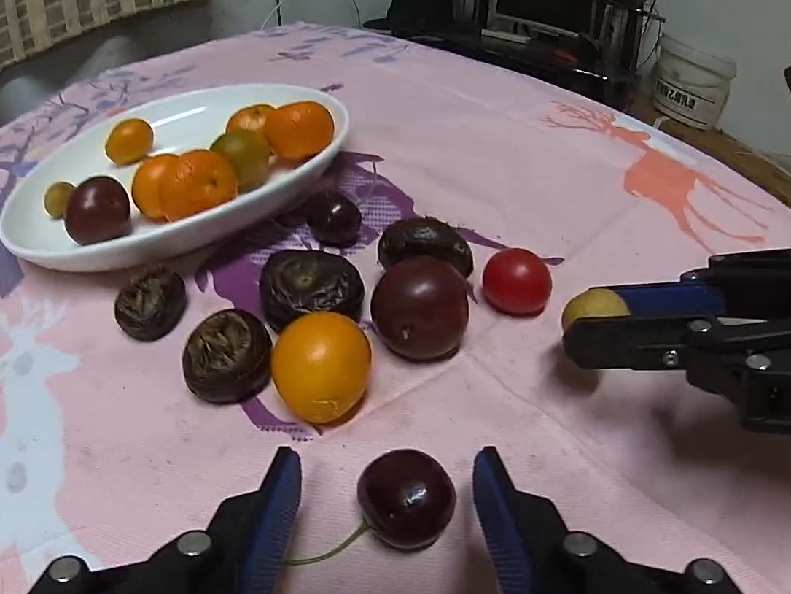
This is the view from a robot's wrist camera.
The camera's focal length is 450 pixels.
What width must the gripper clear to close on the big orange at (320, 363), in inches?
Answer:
Approx. 1.4 inches.
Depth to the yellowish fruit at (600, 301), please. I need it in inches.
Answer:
Approx. 5.9 inches.
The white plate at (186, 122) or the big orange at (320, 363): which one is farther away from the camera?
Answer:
The white plate.
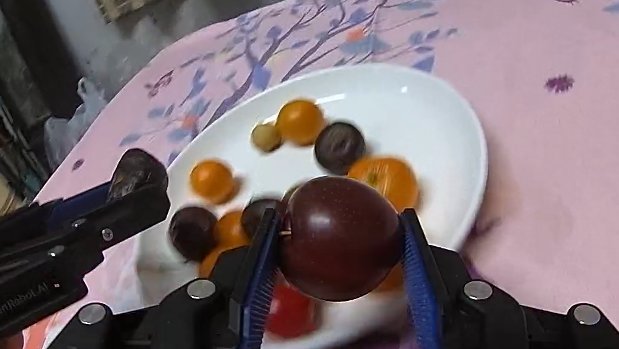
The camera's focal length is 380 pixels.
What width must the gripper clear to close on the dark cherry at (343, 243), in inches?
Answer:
Approx. 1.4 inches.
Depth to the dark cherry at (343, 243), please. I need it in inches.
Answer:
Approx. 3.9 inches.
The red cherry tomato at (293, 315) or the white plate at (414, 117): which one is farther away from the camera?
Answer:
The white plate.
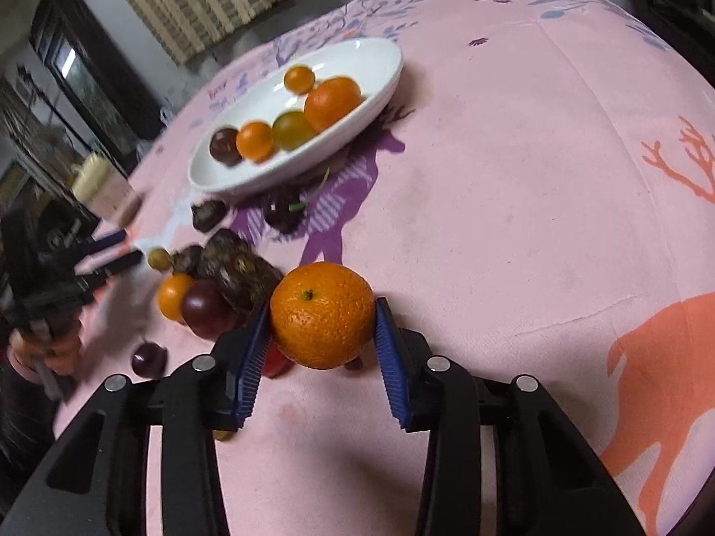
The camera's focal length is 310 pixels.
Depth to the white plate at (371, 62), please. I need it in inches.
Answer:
Approx. 11.6 inches.
